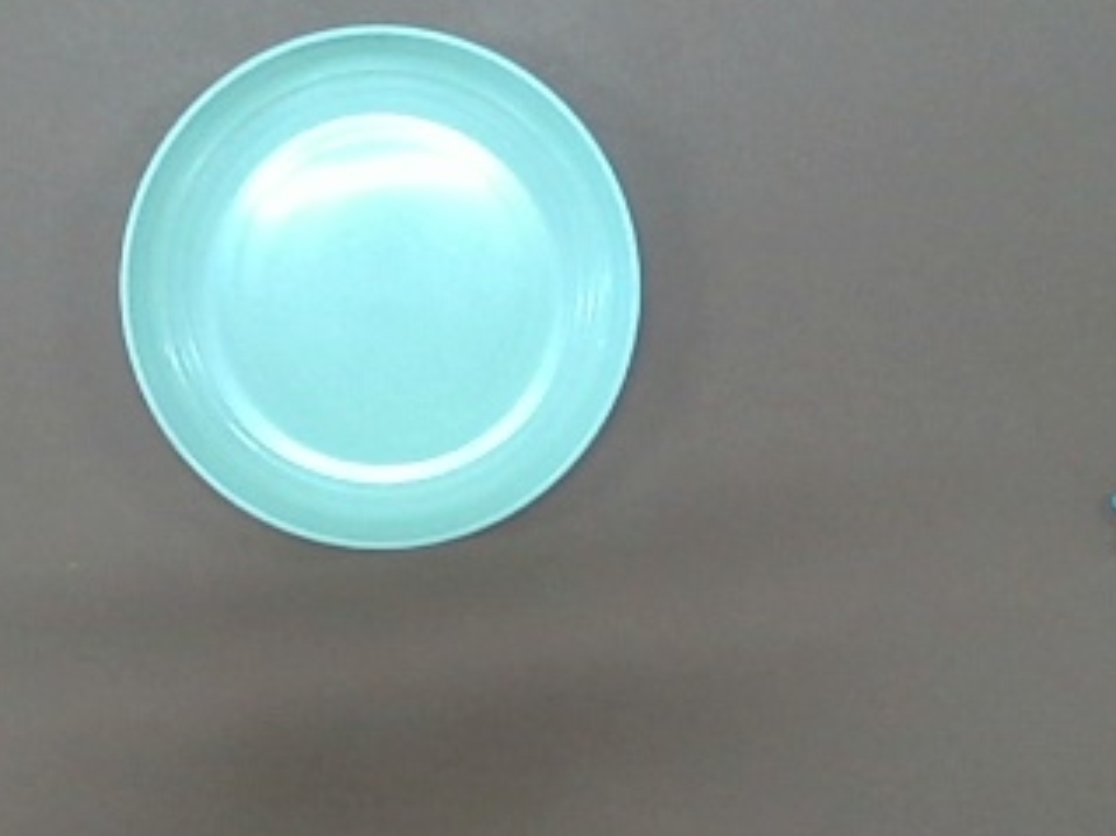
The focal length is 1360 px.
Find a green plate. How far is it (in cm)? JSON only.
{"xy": [383, 285], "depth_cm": 53.3}
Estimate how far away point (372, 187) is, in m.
0.527
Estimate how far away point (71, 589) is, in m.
0.557
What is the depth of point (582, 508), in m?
0.552
